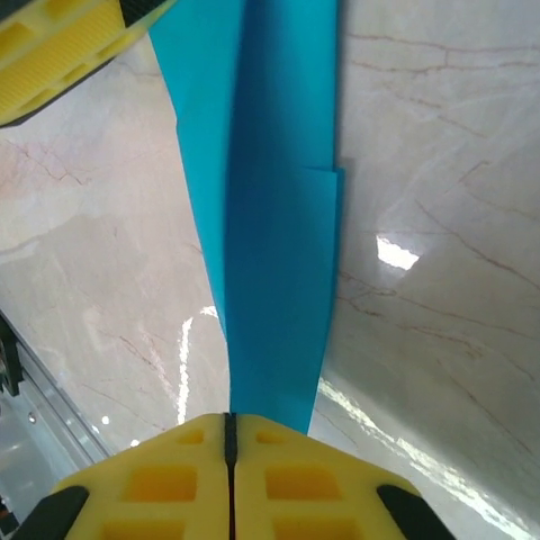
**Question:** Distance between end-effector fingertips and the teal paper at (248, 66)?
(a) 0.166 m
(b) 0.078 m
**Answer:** b

